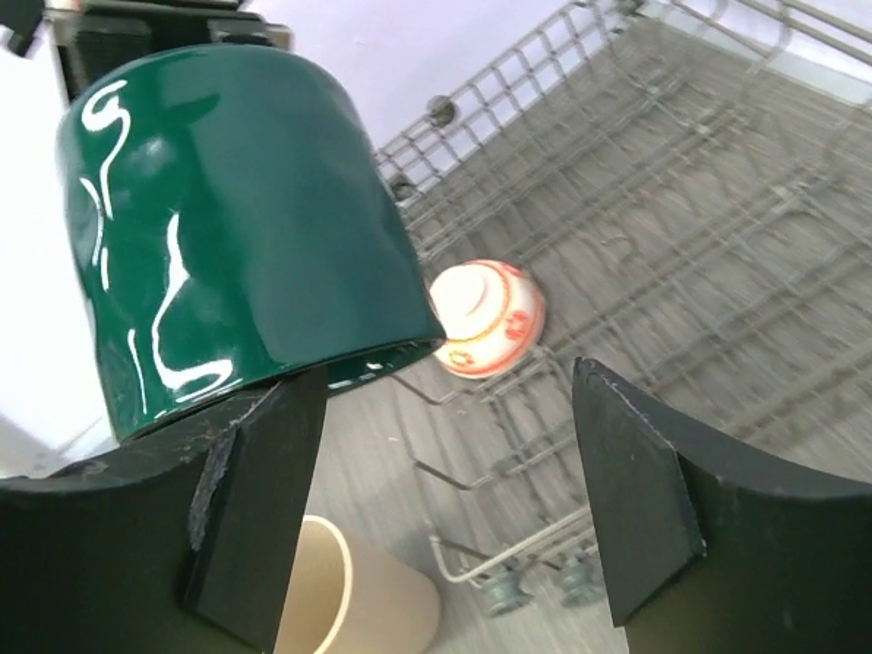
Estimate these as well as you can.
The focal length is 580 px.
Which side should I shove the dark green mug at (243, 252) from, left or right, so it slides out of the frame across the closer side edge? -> right
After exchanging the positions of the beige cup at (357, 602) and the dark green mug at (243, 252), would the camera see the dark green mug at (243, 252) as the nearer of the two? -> no
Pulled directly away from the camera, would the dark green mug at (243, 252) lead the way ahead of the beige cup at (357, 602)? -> no
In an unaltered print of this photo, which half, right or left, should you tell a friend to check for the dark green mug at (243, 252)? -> left
